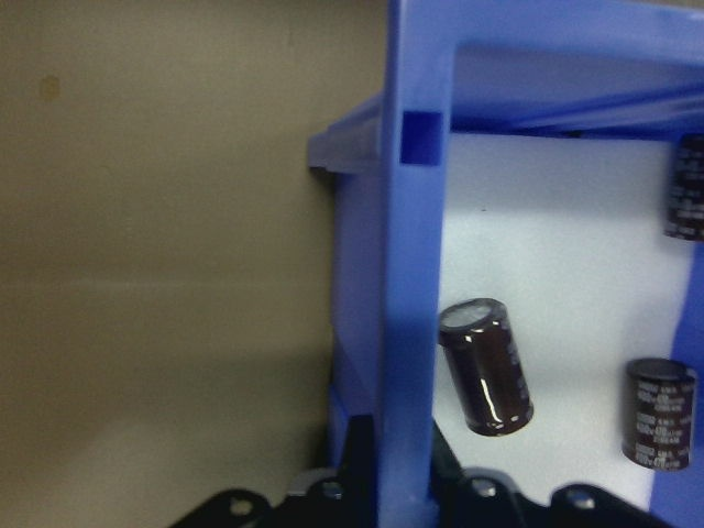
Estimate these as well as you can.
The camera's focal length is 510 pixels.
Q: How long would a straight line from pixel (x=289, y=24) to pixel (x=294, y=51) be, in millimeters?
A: 11 millimeters.
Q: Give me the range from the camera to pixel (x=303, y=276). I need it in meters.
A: 0.24 meters.
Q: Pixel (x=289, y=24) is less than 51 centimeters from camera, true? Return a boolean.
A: True
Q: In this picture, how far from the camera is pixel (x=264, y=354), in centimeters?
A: 24 centimeters.
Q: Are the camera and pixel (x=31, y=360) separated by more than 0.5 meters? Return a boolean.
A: False
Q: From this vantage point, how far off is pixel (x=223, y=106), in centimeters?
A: 22 centimeters.
